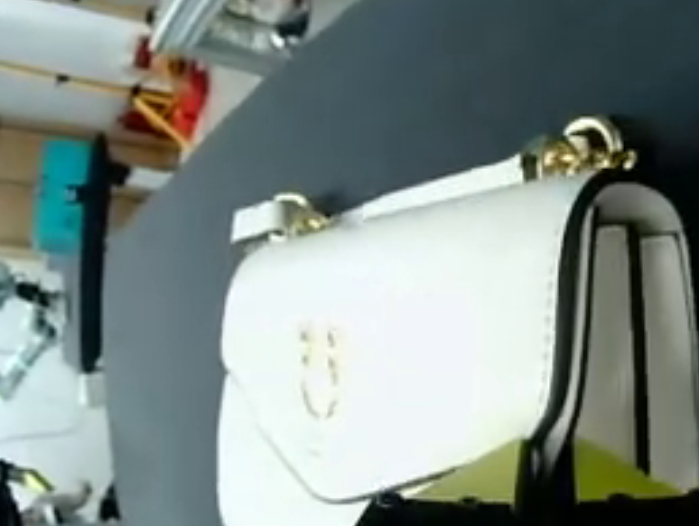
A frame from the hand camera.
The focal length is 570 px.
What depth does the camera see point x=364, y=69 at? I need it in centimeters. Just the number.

28.4

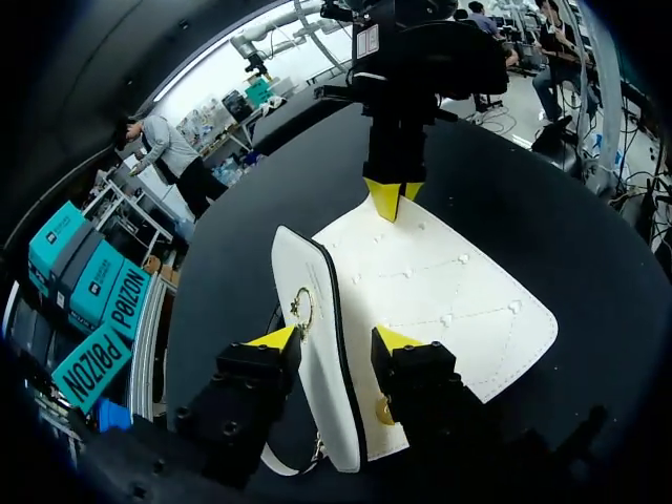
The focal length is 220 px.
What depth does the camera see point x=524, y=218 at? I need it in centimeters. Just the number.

15.9

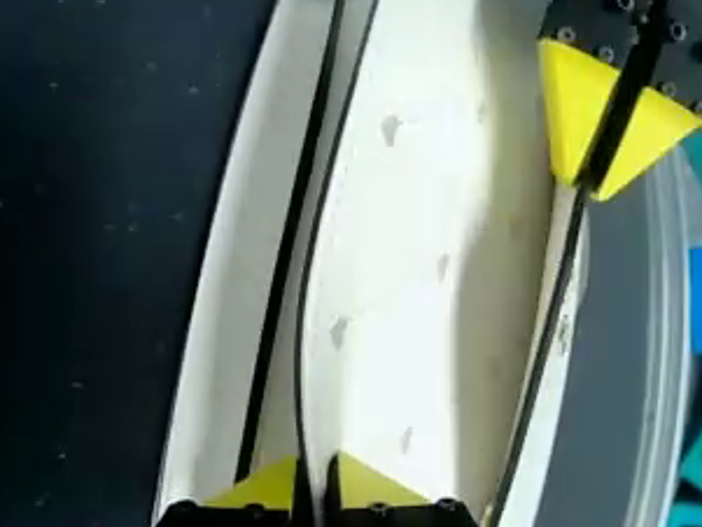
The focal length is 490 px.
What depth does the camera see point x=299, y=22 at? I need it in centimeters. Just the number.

15.4

